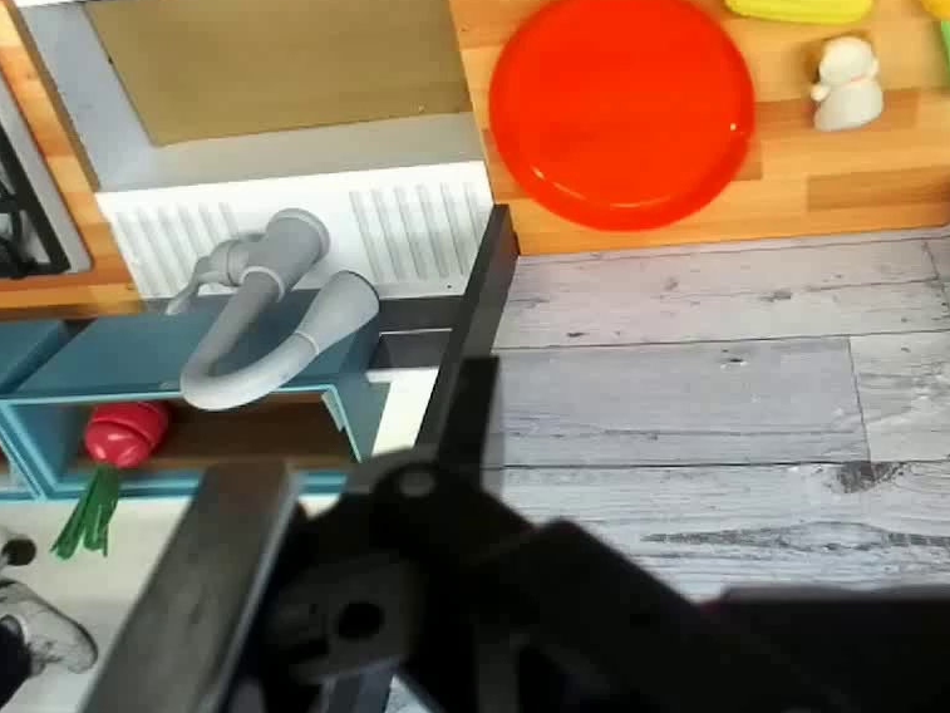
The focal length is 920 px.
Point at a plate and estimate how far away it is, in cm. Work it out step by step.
Pixel: (621, 106)
Edges: (488, 107), (754, 107)
Size in pixels = 754 − 488 = 266 px
Physical size ≈ 18.4 cm
Distance from the camera = focal length × physical size / size in pixels = 920 × 18.4 / 266 = 63.6 cm
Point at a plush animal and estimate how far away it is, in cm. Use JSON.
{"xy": [850, 87], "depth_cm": 59.6}
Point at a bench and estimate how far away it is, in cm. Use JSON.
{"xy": [901, 181], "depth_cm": 64.9}
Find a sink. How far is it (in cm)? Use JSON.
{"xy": [299, 148], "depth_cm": 74.7}
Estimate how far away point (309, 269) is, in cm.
74.0
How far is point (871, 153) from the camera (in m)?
0.642
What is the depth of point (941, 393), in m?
0.514
